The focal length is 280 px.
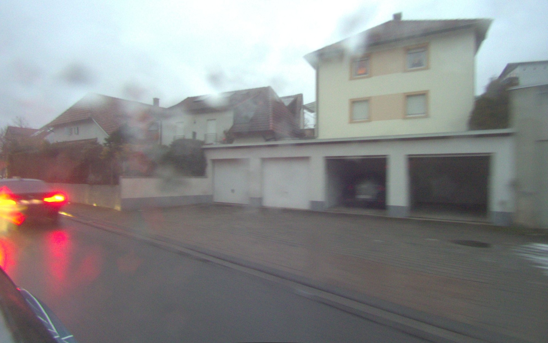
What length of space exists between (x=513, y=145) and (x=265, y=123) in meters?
15.3

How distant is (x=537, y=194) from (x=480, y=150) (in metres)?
1.75

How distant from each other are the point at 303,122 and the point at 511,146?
1329 inches

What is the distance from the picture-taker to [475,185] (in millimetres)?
13509

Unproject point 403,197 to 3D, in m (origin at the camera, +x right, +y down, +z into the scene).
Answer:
(4.49, 0.87, 9.58)

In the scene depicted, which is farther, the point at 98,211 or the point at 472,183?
the point at 472,183

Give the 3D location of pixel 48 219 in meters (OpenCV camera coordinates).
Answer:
(-6.04, 1.29, 7.79)

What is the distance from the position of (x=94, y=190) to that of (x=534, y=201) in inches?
644

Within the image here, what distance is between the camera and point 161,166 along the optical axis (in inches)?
489

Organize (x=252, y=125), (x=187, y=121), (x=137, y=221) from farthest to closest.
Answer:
(x=187, y=121)
(x=252, y=125)
(x=137, y=221)

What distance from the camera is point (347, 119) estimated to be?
19268 mm

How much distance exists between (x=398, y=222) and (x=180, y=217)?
745 centimetres

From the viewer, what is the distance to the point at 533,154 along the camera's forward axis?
7907 mm

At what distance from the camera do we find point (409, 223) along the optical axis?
29.2ft

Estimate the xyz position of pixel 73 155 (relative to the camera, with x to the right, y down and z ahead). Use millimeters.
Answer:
(-10336, -741, 14966)

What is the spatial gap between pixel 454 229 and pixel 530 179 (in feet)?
8.32

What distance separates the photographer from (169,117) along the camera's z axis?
2506cm

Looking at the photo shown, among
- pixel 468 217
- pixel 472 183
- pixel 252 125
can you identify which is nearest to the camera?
pixel 468 217

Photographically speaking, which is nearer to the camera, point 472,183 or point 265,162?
point 265,162

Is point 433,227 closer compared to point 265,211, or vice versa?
point 433,227

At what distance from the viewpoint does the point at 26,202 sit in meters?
7.52

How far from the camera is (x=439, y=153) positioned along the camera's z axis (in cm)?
911

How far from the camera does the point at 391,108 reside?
58.9 feet
